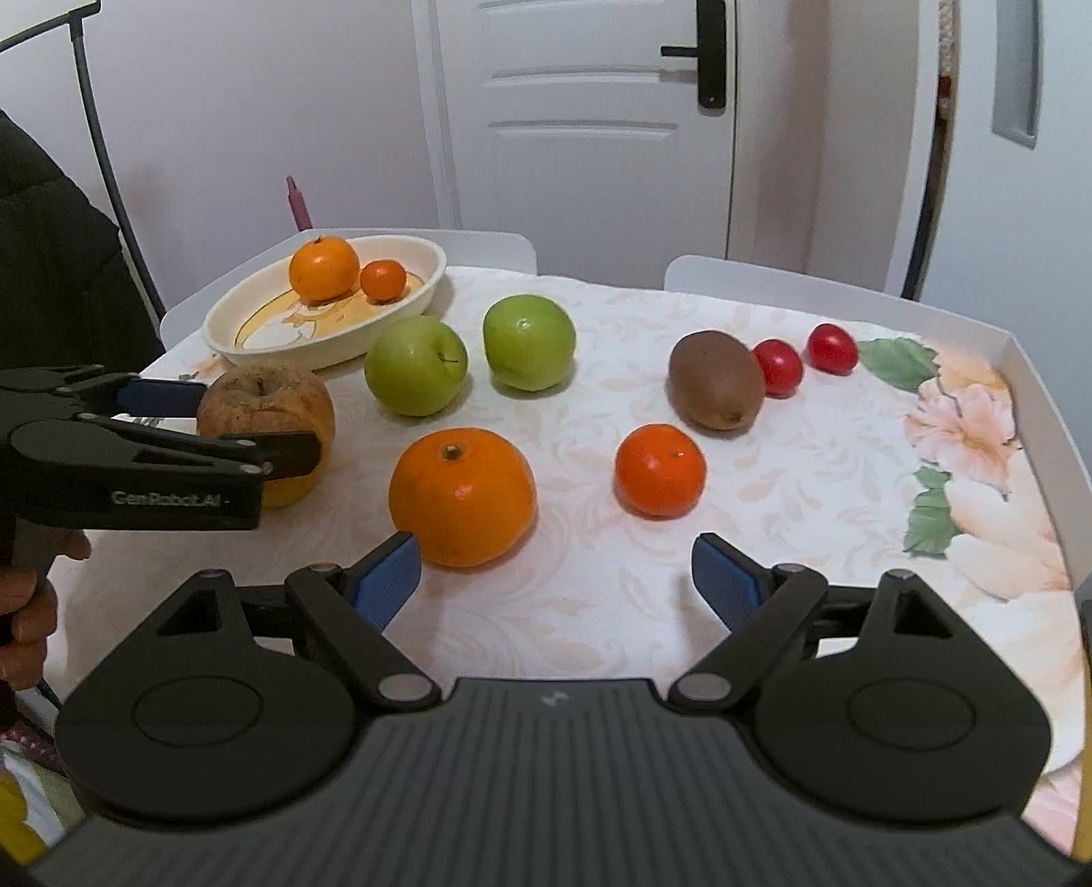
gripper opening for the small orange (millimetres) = 39
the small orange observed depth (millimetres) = 200
